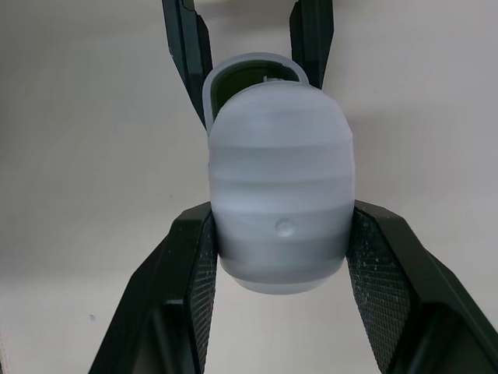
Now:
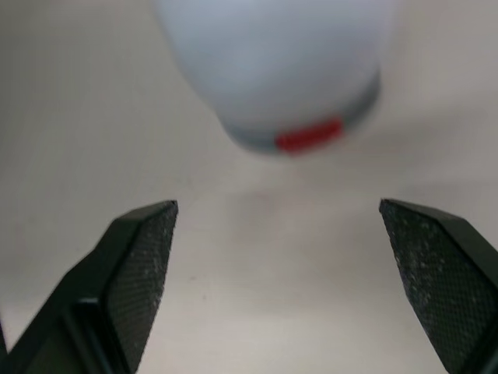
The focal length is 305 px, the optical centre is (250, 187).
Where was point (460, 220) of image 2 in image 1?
on the gripper
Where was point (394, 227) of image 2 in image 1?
on the gripper
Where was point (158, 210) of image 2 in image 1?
on the gripper
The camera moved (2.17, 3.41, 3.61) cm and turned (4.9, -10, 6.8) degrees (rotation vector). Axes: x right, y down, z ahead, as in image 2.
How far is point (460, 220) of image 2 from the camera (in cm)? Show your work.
Same point in image 1: it moves with the camera, so can't triangulate
Depth by eye ≈ 7.2 cm
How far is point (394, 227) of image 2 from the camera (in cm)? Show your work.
Same point in image 1: it moves with the camera, so can't triangulate
Depth by eye ≈ 9.2 cm
